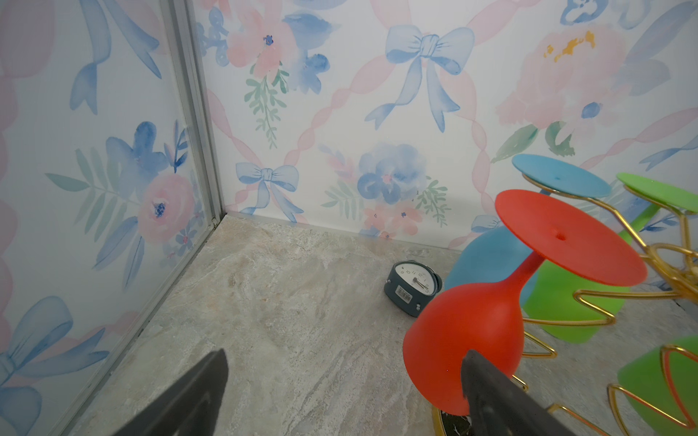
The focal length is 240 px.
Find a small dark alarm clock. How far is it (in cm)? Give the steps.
Pixel: (413, 283)
Edge pixels: (395, 303), (427, 266)
Apparent size = sqrt((427 - 395)^2 + (303 - 266)^2) = 49 px
True size ≈ 9.2 cm
Distance = focal length * true size / apparent size = 240 * 9.2 / 49 = 45.1 cm
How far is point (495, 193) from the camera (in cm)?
55.0
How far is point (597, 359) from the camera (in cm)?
44.4
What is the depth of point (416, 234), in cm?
62.2
